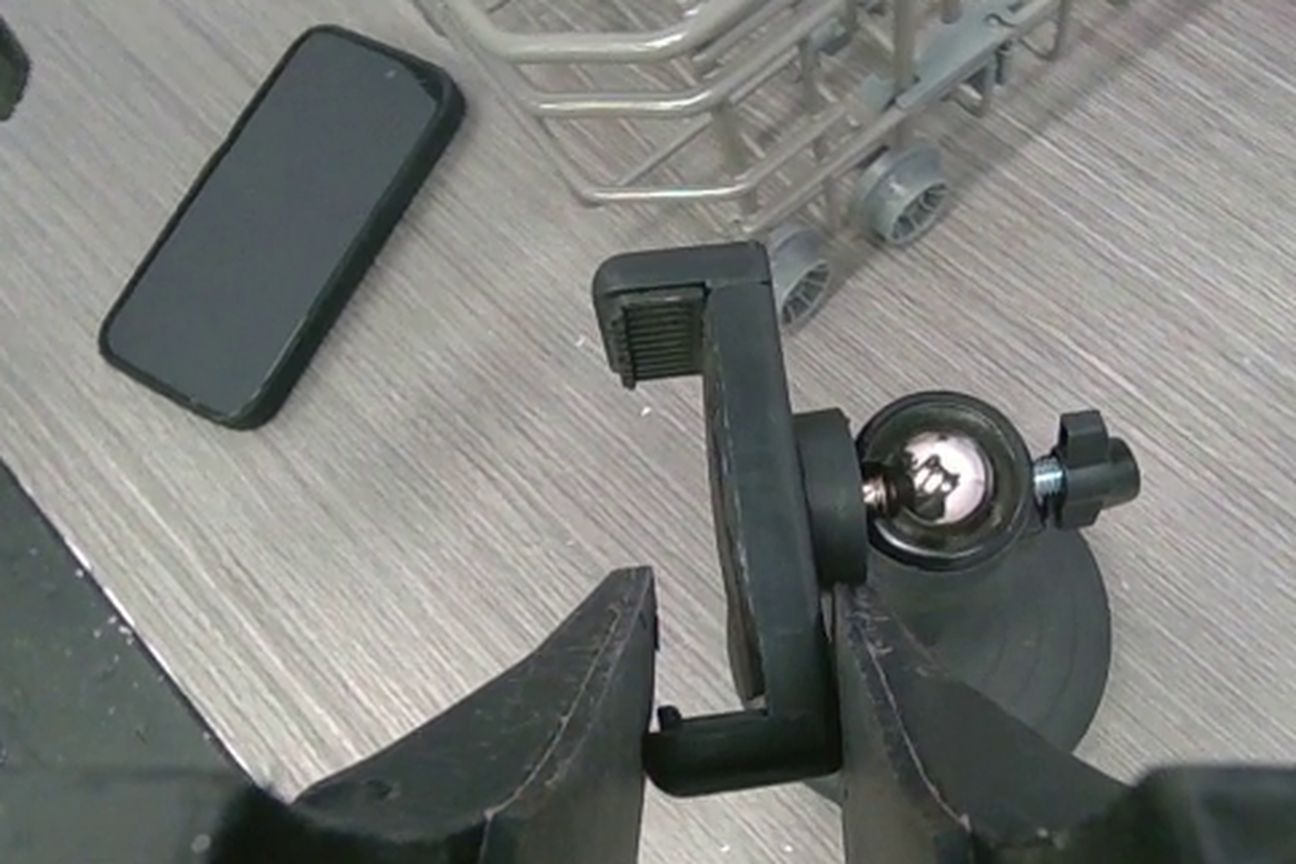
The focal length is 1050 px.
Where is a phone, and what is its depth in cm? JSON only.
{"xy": [224, 317], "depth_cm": 36.6}
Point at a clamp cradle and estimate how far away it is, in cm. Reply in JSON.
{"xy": [932, 508], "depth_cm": 15.4}
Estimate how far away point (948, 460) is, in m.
0.155
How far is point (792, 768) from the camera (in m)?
0.130
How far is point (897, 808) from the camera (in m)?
0.075
